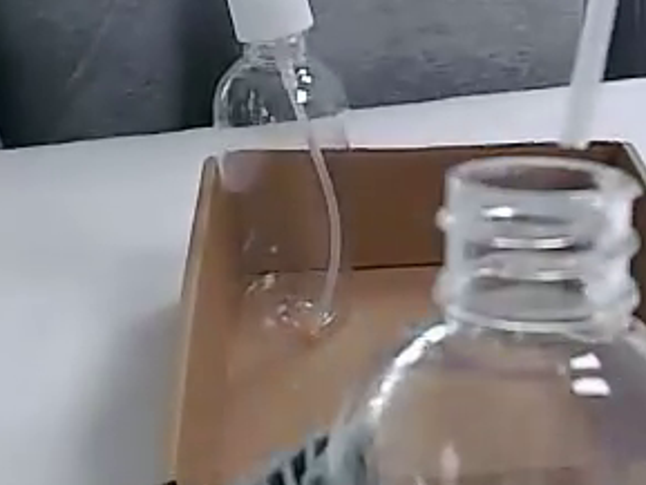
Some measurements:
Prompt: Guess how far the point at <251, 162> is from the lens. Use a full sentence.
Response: The depth of the point at <251, 162> is 0.360 m.

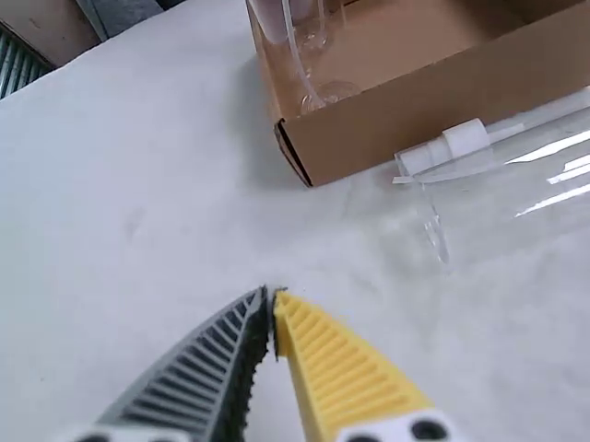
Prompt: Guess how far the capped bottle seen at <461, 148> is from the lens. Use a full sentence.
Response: The depth of the capped bottle seen at <461, 148> is 0.232 m.

